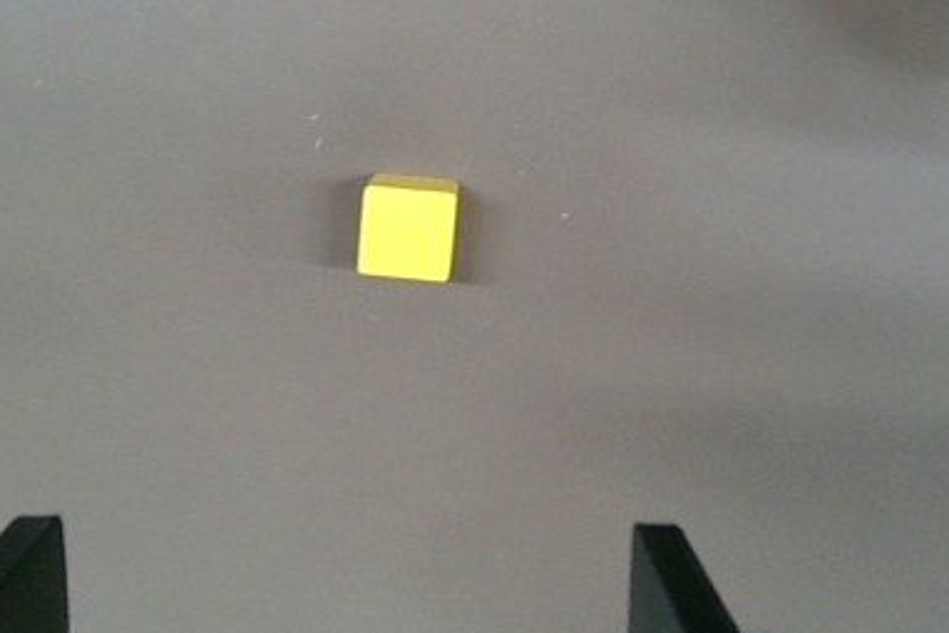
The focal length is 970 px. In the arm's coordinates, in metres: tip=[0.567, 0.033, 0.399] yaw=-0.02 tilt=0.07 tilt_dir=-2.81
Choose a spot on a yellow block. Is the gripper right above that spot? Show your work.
Yellow block: pixel (406, 212)
Where the gripper would land: (440, 214)
Offset right in the picture ≈ -0.018 m
Offset up in the picture ≈ 0.002 m
Picture right, in the arm's axes = (cos(yaw), sin(yaw)) = (cos(-0.02), sin(-0.02)) = (1.000, -0.020)
Picture up, in the arm's axes = (-sin(yaw), cos(yaw)) = (0.020, 1.000)
Move = offset right * picture right + offset up * picture up = -0.018 * (1.000, -0.020) + 0.002 * (0.020, 1.000) = (-0.018, 0.002) m
New position = tip + move = (0.567, 0.033) + (-0.018, 0.002) = (0.549, 0.035) m
Distance to move = sqrt((-0.018)^2 + 0.002^2) = 0.018 m
Lined up (within 0.02 m)? 0.018 < 0.02, so yes
